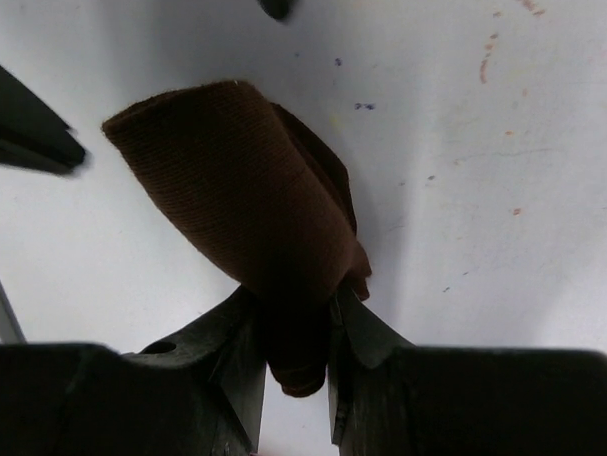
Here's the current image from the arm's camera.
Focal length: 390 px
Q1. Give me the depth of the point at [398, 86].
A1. It's roughly 12.1 cm from the lens.

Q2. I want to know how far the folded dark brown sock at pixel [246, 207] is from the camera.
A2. 9.7 cm from the camera.

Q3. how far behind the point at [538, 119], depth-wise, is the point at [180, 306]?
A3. The gap is 6.9 cm.

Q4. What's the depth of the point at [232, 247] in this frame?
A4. Its depth is about 10.2 cm.

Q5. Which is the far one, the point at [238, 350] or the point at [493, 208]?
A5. The point at [493, 208], I'd say.

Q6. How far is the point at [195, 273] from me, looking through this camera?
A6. Roughly 17.4 cm.

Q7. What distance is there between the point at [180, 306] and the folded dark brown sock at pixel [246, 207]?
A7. They're about 10.7 cm apart.

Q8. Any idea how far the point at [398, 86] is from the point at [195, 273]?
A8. Just about 11.3 cm.

